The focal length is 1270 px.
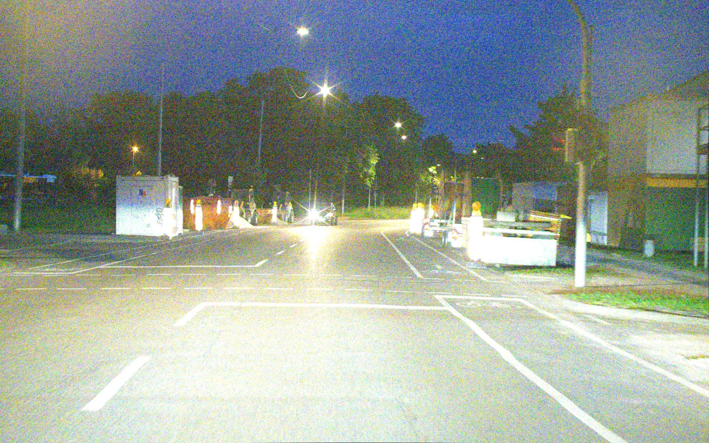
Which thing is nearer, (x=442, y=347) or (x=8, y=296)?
(x=442, y=347)

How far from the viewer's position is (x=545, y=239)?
32811mm

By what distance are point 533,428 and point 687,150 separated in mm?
37755

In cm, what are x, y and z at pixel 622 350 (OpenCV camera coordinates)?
(285, 140, 1330)

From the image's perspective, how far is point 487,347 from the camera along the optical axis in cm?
1302

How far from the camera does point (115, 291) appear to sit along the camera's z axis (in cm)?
1945

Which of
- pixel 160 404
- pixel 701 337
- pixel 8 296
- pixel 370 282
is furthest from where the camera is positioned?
pixel 370 282

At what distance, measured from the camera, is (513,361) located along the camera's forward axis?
1188 cm

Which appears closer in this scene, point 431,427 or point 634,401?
point 431,427

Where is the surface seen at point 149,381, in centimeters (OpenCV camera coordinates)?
(-163, 132, 1017)

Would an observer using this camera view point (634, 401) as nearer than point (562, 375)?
Yes

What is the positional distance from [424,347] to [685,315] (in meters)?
6.08

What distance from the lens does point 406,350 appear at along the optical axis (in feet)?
40.7

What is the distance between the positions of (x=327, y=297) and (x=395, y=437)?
35.7ft

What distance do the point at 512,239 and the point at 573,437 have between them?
81.3ft

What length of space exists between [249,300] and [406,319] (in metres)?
3.22

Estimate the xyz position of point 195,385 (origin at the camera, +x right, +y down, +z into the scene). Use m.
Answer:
(-1.24, 1.33, 10.02)

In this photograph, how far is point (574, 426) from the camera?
8496 mm

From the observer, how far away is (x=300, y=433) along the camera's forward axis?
26.4ft

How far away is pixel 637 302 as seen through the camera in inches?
741

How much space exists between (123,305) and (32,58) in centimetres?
3229

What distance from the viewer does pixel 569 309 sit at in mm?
18130

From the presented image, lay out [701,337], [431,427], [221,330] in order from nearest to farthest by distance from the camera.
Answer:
[431,427] → [221,330] → [701,337]
